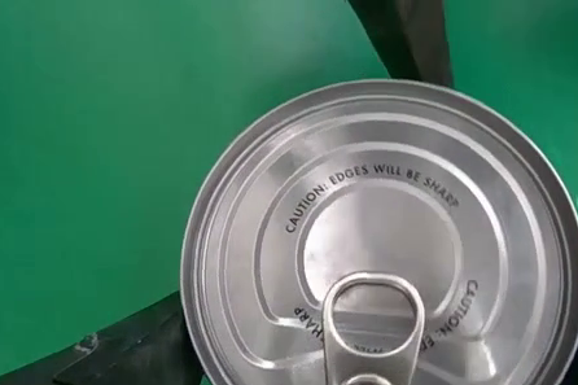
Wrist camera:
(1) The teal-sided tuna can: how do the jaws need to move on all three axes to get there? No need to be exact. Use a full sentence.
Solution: Expressed in the hand's own frame, the displacement to the teal-sided tuna can is 0 cm left, 2 cm up and 1 cm back.
